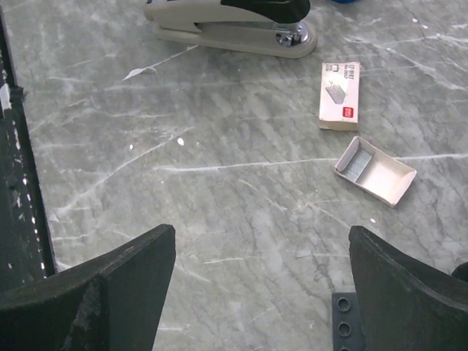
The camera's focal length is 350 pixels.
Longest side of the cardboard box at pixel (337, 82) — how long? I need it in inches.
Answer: 2.2 in
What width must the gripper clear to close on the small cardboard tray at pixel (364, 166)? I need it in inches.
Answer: 1.3 in
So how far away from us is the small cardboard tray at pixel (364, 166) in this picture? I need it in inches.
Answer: 10.8 in
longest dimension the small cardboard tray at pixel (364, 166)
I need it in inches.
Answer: 2.1 in
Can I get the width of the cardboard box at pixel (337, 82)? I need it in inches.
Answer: 1.1 in
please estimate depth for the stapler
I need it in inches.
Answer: 11.9 in
